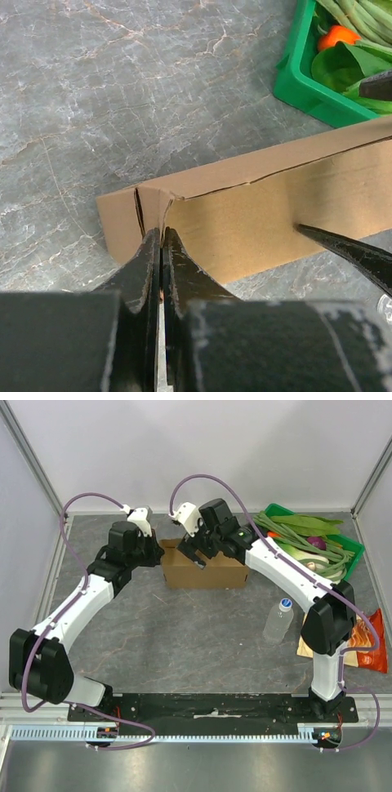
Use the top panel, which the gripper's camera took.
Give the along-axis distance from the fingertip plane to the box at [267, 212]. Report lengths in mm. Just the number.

29

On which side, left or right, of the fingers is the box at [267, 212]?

right

